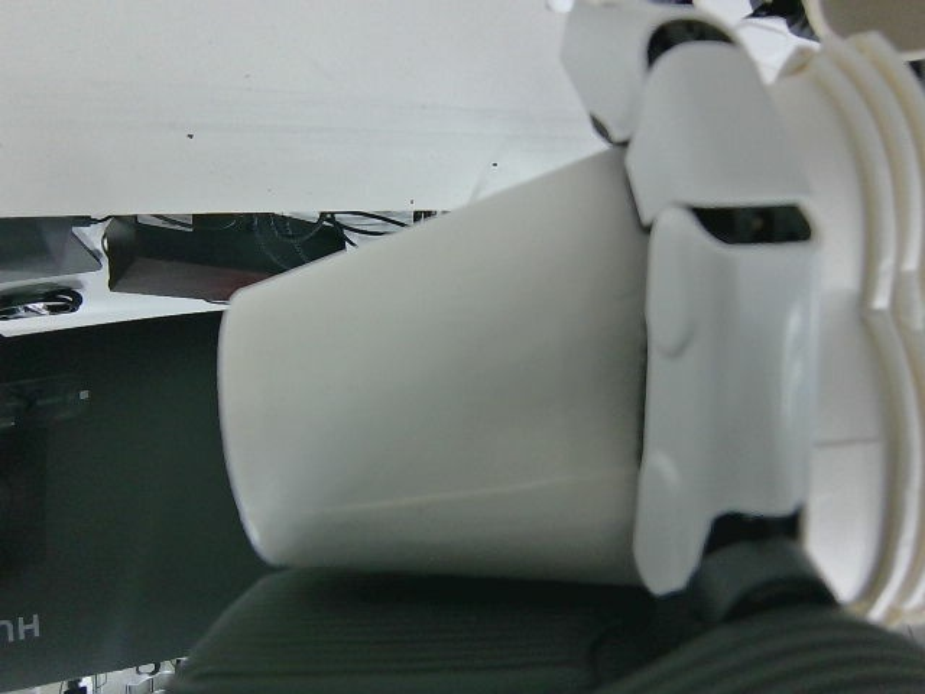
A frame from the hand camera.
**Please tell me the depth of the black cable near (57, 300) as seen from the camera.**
762 mm

